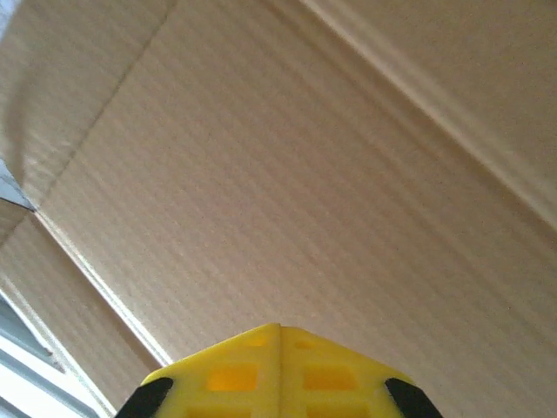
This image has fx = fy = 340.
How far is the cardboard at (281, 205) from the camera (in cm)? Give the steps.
True size ~ 22.1 cm
Edges: (42, 201), (551, 211)
Apparent size = sqrt((551 - 42)**2 + (211 - 201)**2) = 509 px
Distance = focal length * true size / apparent size = 340 * 22.1 / 509 = 14.8 cm
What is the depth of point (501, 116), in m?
0.114
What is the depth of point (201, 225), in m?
0.151
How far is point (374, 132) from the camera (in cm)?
12.6
